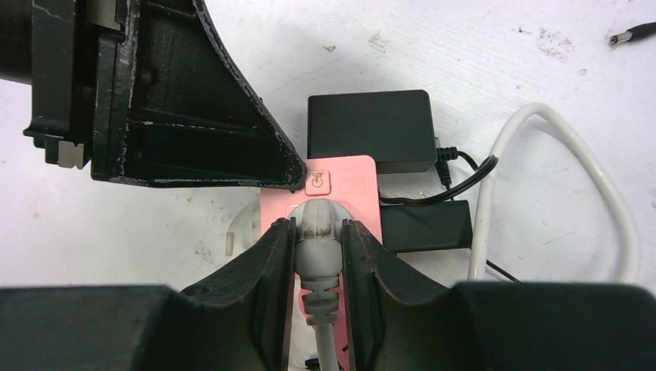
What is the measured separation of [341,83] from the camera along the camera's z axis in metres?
0.27

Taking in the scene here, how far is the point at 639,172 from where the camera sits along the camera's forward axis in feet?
0.65

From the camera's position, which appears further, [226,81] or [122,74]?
[226,81]

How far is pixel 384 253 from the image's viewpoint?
0.10 m

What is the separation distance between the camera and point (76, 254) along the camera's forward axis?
11.85 inches

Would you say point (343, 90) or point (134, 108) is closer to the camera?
point (134, 108)

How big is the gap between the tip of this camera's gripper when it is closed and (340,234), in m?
0.01

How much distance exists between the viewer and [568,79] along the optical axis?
0.719ft

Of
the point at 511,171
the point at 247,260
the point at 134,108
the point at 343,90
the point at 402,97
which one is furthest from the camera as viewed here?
the point at 343,90

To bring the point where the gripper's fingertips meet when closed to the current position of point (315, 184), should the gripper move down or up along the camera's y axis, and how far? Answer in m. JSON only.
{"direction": "up", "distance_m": 0.019}

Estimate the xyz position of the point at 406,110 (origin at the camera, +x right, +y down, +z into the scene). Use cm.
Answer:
(4.6, -4.2, 19.1)

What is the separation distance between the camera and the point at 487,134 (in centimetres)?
22.6

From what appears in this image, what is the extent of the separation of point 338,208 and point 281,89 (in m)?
0.16

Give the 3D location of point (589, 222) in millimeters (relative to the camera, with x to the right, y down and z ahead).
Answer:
(158, 22, 199)

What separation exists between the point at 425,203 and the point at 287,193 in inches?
2.97

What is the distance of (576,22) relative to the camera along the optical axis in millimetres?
225

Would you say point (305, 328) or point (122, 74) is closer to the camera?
point (122, 74)

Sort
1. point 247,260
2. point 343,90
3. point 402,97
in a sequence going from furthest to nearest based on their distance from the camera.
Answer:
point 343,90 > point 402,97 > point 247,260

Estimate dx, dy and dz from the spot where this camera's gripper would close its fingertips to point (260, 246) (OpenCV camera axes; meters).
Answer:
(-0.018, 0.001, -0.043)

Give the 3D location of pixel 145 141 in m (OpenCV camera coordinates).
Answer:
(-0.068, -0.017, 0.126)

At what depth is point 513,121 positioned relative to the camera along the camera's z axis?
0.22 metres

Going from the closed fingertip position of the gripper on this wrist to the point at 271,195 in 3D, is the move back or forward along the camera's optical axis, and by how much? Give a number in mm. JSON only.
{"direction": "forward", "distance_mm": 21}

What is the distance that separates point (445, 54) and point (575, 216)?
5.45 inches

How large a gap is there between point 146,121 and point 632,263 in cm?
25.7

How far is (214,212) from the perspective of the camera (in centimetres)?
27.1

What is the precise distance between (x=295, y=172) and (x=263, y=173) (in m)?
0.02

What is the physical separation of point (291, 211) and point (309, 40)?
178 mm
